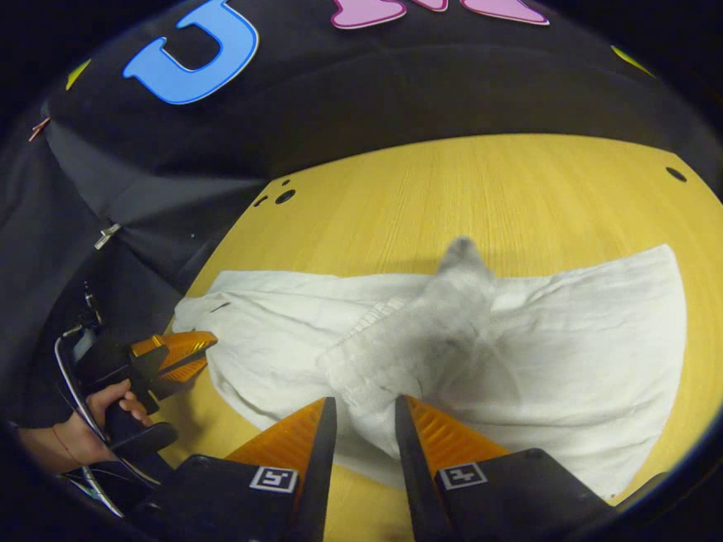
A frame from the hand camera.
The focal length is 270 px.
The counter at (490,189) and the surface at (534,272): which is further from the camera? counter at (490,189)
